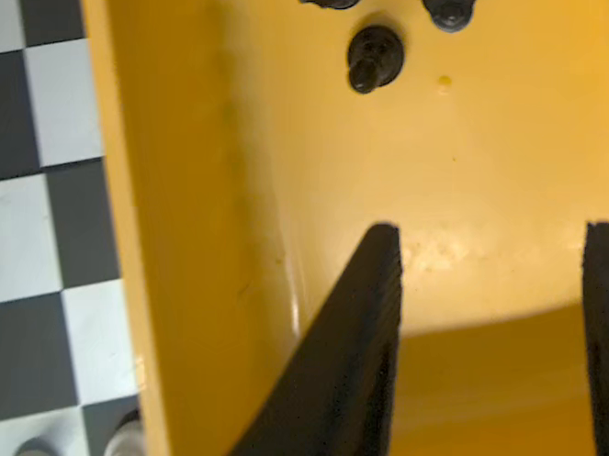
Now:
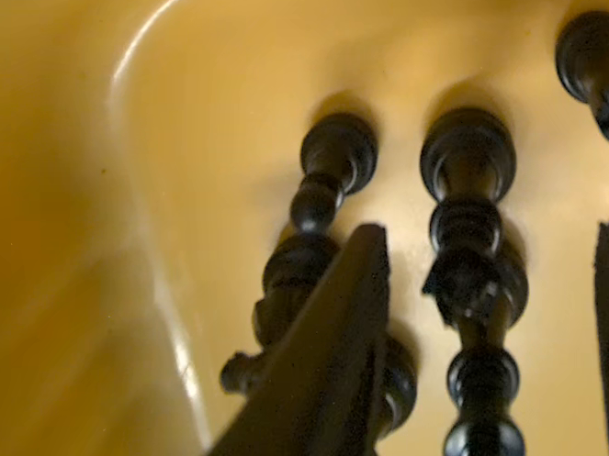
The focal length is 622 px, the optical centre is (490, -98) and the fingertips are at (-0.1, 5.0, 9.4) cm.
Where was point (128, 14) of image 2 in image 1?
out of view
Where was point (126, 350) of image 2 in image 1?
[223, 18]
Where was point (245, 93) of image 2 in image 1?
out of view
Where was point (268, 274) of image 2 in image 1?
out of view
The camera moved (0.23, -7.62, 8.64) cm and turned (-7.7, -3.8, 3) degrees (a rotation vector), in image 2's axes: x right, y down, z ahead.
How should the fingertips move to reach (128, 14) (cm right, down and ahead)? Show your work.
In image 1: out of view, so can't triangulate
Estimated depth ~ 12.2 cm
Right of the camera = (x - centre x) * depth / focal length = (128 - 490) * 12.2 / 622 = -7.1 cm
Down from the camera = (y - centre y) * depth / focal length = (14 - (-98)) * 12.2 / 622 = 2.2 cm
Offset = (right, down, depth) - fingertips = (-7.1, 2.2, 12.2) - (-0.1, 5.0, 9.4) = (-7.0, -2.8, 2.8) cm
Is that point where the fingertips would close? no
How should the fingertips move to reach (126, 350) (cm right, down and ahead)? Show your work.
In image 1: (223, 18)
Lens distortion: small
Corrected for the turn = (223, 18) rotated by (7.7, 3.8, -3) degrees = (279, -57)
Shift in y = -57 - 350 = -407 px
Pixels from centre = -57 - (-98) = 41 px
Depth = (focal length * move down - pixels from centre * move ahead) / shift = (622 * (-7.62) - 41 * 8.64) / (-407) = (-4739.64 - 354.24) / (-407) = -5093.88 / (-407) = 12.5 cm
Right of the camera ~ -7.3 cm
Down from the camera ~ 8.5 cm
Offset = (right, down, depth) - fingertips = (-7.3, 8.5, 12.5) - (-0.1, 5.0, 9.4) = (-7.2, 3.5, 3.1) cm
Is that point where the fingertips would close? no
